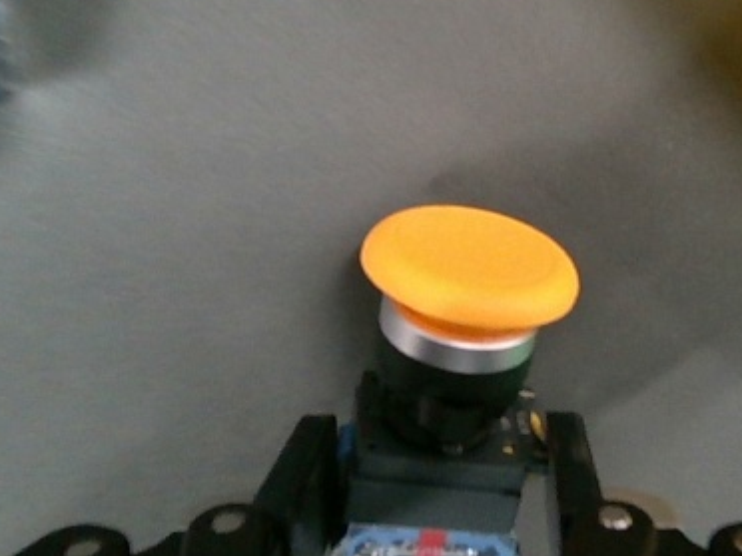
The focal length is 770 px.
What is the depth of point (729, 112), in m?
0.166
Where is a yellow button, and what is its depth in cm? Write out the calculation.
Location: (475, 274)
Edges: (366, 272), (575, 272)
Span in the image = 575 − 366 = 209 px
True span ≈ 3.7 cm
Distance from the camera = focal length × true span ÷ span in the image = 770 × 3.7 ÷ 209 = 13.6 cm
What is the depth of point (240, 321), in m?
0.165
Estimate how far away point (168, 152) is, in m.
0.151
